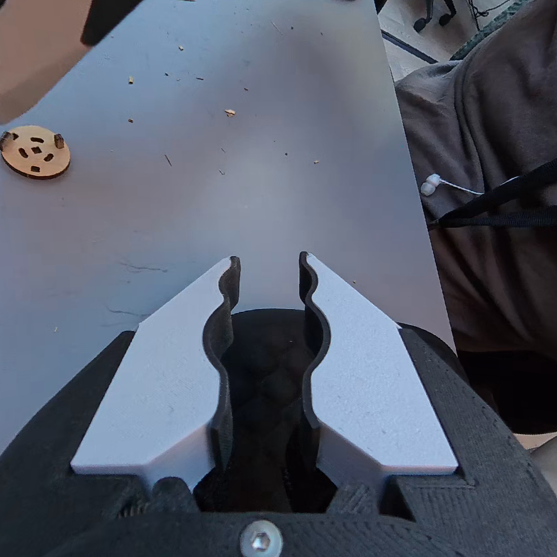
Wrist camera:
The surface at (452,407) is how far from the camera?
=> That's 7.3 cm.
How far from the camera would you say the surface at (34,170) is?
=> 15.8 cm.
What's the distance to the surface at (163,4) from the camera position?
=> That's 23.6 cm.
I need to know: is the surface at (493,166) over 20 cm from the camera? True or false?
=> true
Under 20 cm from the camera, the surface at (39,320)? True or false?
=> true
